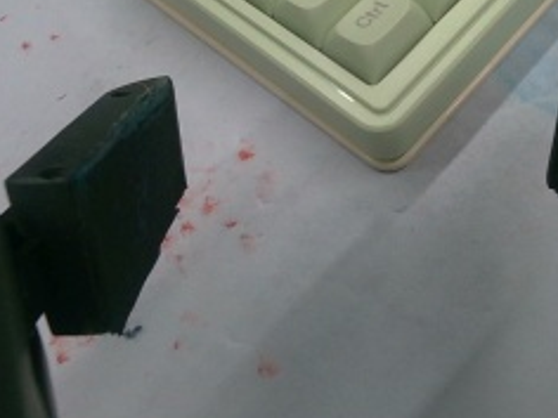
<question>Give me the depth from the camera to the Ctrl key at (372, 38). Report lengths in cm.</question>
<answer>12.0 centimetres</answer>
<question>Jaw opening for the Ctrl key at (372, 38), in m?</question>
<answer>0.023 metres</answer>
